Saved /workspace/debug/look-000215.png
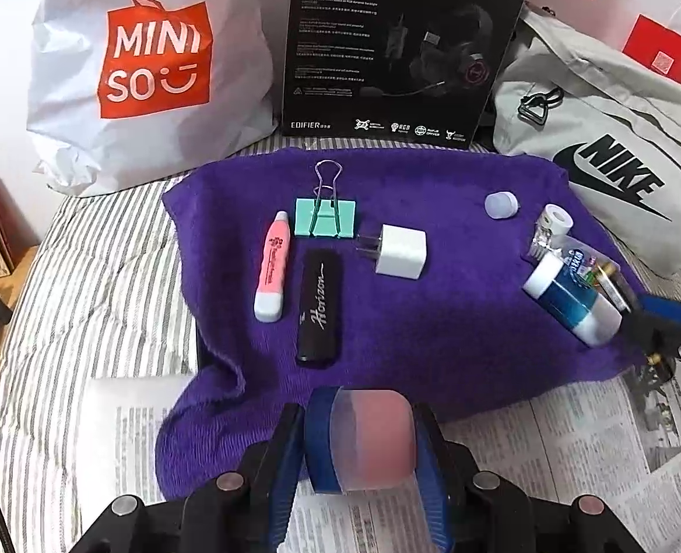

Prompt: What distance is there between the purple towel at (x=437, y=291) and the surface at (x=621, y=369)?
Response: About 16.1 centimeters, straight-line.

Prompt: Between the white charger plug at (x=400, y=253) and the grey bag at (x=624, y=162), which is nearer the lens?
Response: The white charger plug is nearer the lens.

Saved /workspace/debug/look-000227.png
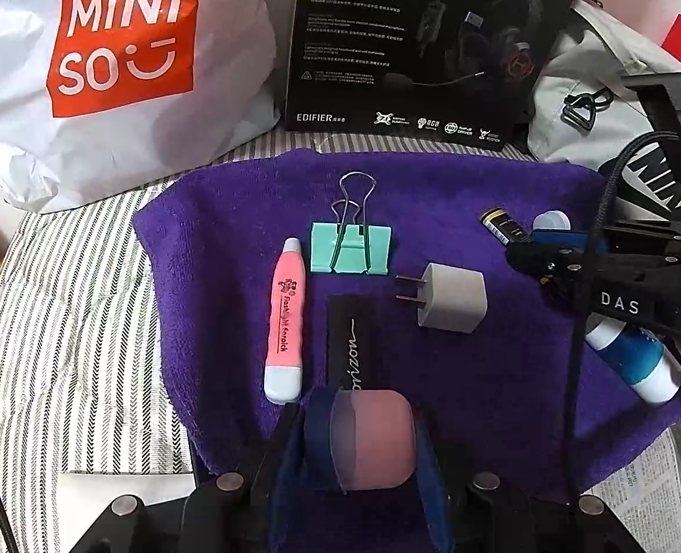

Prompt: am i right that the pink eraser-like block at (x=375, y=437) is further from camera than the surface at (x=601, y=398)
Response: nope

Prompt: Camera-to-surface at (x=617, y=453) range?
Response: Around 12.3 centimeters.

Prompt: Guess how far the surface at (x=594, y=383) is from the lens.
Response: 16.8 centimeters from the camera.

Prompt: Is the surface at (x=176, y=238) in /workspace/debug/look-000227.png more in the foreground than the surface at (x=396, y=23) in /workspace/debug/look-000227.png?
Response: yep

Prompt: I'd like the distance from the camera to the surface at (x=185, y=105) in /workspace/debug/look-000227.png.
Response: 17.7 centimeters, roughly.

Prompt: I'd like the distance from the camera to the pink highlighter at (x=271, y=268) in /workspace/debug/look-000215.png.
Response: About 21.6 centimeters from the camera.

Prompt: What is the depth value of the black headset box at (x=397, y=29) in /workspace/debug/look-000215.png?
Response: Maybe 26.4 centimeters.

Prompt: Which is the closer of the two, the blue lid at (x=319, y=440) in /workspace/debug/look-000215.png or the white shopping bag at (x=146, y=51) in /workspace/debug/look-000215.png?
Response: The blue lid sits closer.

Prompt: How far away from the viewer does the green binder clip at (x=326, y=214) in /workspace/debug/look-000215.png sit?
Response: I'd estimate 24.7 centimeters.

